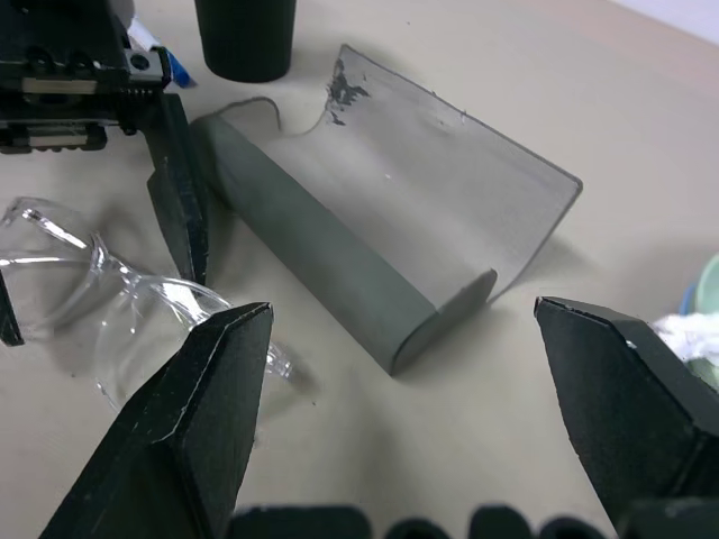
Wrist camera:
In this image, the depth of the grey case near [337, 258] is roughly 6 inches.
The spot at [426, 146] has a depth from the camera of 8 inches.
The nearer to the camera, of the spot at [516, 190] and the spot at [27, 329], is the spot at [27, 329].
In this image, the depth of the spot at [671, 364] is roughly 3 inches.
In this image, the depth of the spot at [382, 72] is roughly 8 inches.
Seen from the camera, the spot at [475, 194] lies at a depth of 8 inches.
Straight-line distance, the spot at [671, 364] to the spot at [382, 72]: 7 inches.
